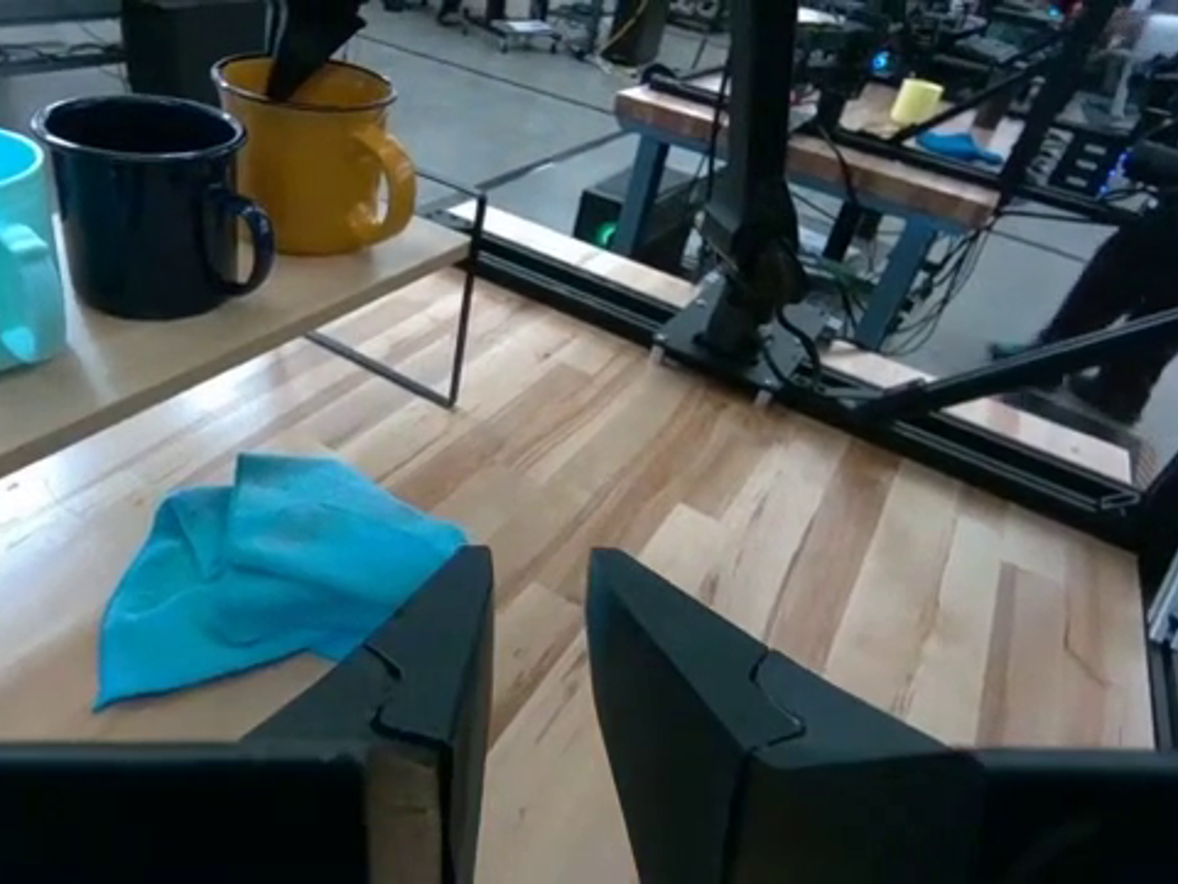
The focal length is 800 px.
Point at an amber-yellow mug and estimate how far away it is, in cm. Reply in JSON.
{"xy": [317, 160], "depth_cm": 45.9}
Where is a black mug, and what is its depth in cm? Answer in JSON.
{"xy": [126, 234], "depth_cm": 38.5}
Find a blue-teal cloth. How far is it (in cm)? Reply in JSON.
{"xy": [285, 556], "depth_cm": 43.4}
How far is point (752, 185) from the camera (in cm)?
64.4
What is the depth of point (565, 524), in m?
0.565
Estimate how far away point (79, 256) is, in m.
0.397
